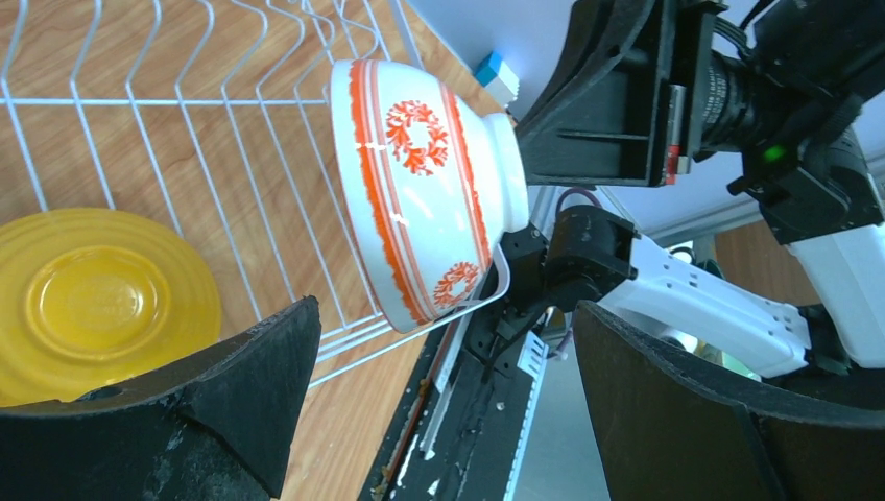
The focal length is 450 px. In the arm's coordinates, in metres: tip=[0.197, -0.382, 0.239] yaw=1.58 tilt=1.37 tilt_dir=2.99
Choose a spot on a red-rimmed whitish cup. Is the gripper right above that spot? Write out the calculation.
Red-rimmed whitish cup: at (428, 156)
Where the gripper would land: (421, 317)
Error right in the image ≈ -0.020 m
Error up in the image ≈ 0.043 m
Image right, in the arm's axes = (cos(yaw), sin(yaw)) = (cos(1.58), sin(1.58)) = (-0.009, 1.000)
Image up, in the arm's axes = (-sin(yaw), cos(yaw)) = (-1.000, -0.009)
Move = error right · image right + error up · image up = -0.020 · (-0.009, 1.000) + 0.043 · (-1.000, -0.009) = (-0.043, -0.020) m
New position = tip + move = (0.197, -0.382) + (-0.043, -0.020) = (0.154, -0.402) m
Distance to move = √((-0.043)² + (-0.020)²) = 0.047 m
Lined up (within 0.02 m)? 0.047 ≥ 0.02, so no
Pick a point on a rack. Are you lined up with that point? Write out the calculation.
Rack: at (164, 120)
Where the gripper would land: (421, 317)
Error right in the image ≈ -0.094 m
Error up in the image ≈ 0.180 m
Image right, in the arm's axes = (cos(yaw), sin(yaw)) = (cos(1.58), sin(1.58)) = (-0.009, 1.000)
Image up, in the arm's axes = (-sin(yaw), cos(yaw)) = (-1.000, -0.009)
Move = error right · image right + error up · image up = -0.094 · (-0.009, 1.000) + 0.180 · (-1.000, -0.009) = (-0.179, -0.096) m
New position = tip + move = (0.197, -0.382) + (-0.179, -0.096) = (0.018, -0.478) m
Distance to move = √((-0.179)² + (-0.096)²) = 0.203 m
Lined up (within 0.02 m)? 0.203 ≥ 0.02, so no
